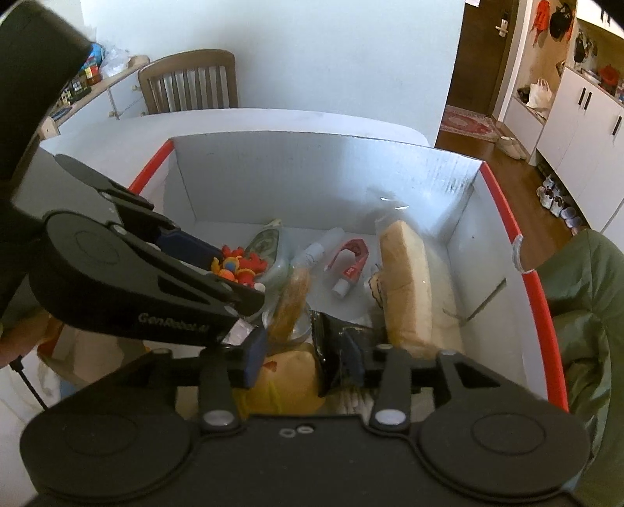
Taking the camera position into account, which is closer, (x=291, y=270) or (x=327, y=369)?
(x=327, y=369)

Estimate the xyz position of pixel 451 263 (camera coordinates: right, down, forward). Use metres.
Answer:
(0.139, -0.003, 0.250)

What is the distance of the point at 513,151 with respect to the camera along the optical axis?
1.732 metres

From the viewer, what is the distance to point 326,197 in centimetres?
24.9

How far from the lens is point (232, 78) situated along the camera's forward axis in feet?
2.880

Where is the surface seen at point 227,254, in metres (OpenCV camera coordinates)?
(-0.057, -0.009, 0.211)

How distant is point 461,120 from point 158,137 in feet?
8.194

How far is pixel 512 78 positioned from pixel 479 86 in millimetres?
348

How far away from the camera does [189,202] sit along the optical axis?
0.267 metres

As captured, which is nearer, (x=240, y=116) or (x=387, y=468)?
(x=387, y=468)

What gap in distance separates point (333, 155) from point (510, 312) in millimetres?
171

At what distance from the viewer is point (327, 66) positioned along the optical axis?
906mm

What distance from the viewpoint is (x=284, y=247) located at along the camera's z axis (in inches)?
9.50

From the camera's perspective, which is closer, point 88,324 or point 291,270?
point 88,324

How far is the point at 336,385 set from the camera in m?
0.154

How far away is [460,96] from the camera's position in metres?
2.037

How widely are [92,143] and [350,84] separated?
3.017ft
